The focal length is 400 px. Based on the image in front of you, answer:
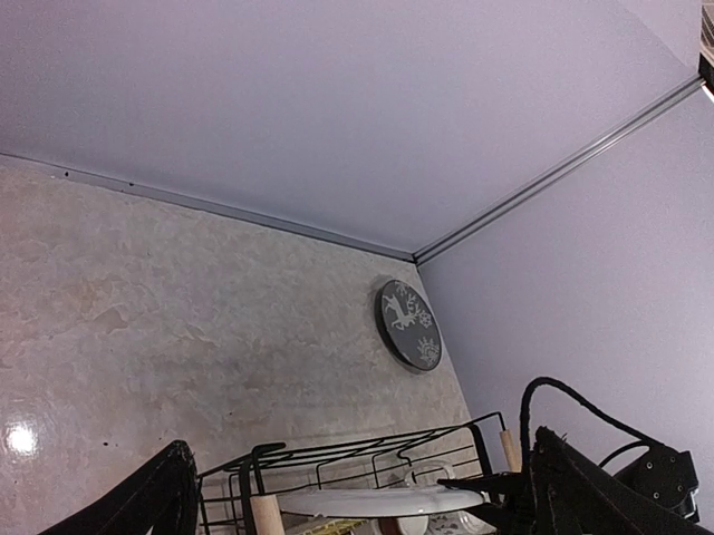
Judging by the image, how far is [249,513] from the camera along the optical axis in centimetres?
25.1

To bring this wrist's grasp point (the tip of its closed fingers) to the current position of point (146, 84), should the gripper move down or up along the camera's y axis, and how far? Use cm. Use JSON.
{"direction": "up", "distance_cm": 26.7}

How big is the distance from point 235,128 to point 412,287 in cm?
61.0

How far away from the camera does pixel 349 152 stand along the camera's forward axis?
24.73 inches

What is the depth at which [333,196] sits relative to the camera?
731 mm

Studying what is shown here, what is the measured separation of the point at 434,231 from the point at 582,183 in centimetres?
40.8

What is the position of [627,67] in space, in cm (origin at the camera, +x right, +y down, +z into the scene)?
(53.2, -39.7, 58.0)

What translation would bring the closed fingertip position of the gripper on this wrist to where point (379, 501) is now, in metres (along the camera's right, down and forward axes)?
(0.016, 0.134, 0.182)

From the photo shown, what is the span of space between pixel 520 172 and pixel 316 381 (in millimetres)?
656

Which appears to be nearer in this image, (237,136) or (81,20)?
(81,20)

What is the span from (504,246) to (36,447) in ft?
3.349

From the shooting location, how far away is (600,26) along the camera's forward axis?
47.3cm

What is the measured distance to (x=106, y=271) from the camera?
41.0 cm

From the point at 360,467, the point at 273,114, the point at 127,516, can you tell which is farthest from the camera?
the point at 360,467

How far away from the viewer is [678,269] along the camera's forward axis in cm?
68.4

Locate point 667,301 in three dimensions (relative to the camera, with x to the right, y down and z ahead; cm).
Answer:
(69.7, 7.4, 69.5)

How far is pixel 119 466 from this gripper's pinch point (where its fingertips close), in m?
0.363

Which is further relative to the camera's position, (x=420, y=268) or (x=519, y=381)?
(x=420, y=268)

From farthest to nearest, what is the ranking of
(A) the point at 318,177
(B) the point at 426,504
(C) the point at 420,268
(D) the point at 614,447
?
1. (C) the point at 420,268
2. (D) the point at 614,447
3. (A) the point at 318,177
4. (B) the point at 426,504

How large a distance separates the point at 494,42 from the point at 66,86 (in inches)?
22.24

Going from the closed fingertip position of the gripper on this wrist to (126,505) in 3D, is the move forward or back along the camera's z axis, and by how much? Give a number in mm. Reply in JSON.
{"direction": "back", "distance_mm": 33}

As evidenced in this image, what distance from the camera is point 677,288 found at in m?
0.682

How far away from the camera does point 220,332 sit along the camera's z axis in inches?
19.68

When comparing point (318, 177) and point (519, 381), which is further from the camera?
point (519, 381)

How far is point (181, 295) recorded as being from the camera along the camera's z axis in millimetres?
481

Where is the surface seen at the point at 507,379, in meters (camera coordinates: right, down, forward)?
(0.376, 0.280, 0.921)

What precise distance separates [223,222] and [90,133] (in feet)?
0.836
